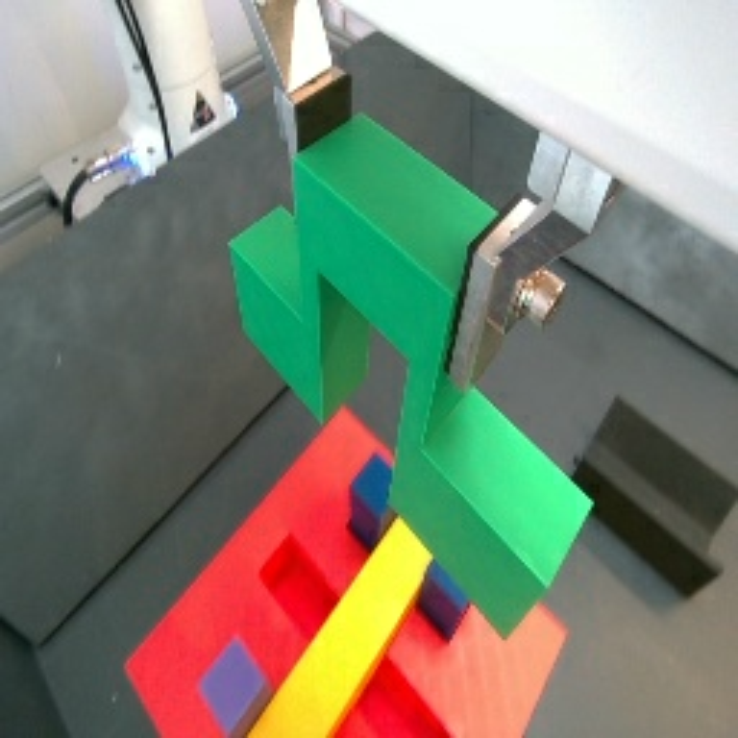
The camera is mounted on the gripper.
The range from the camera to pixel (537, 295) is 0.111 metres.
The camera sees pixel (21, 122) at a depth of 0.679 metres.
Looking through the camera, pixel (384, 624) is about 0.309 metres away.
